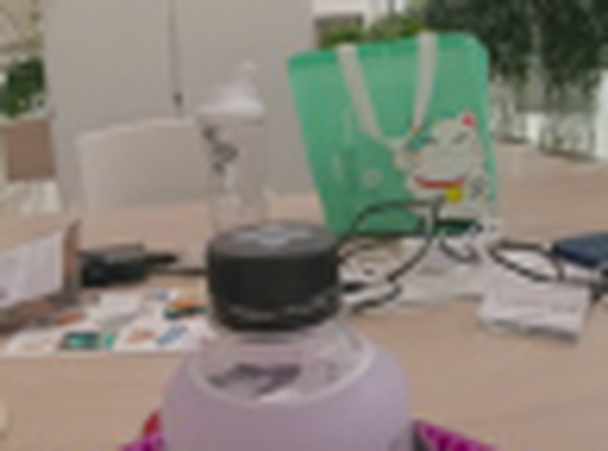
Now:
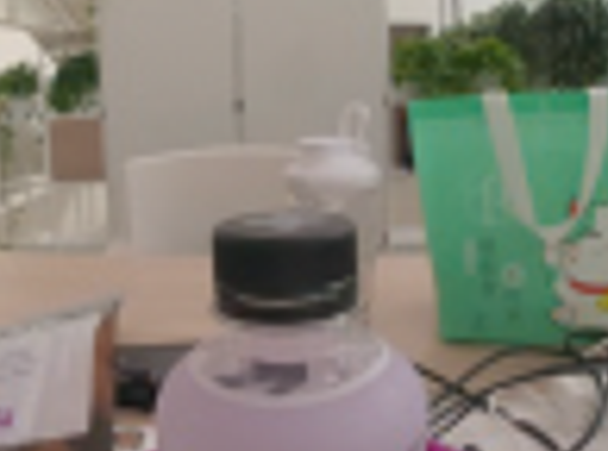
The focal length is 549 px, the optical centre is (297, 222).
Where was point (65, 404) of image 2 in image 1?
[44, 278]
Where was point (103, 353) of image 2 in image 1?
[70, 249]
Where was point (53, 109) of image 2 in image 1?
[3, 114]
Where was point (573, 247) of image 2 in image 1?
[416, 153]
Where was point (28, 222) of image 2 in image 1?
out of view
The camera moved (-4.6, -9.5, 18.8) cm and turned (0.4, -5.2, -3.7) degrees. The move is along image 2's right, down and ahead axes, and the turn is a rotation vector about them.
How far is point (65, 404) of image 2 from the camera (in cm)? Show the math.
In image 1: (44, 278)
Lens distortion: too large to triangulate
Estimated depth ≈ 38.7 cm
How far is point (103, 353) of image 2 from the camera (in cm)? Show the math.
In image 1: (70, 249)
Lens distortion: too large to triangulate
Estimated depth ≈ 43.3 cm
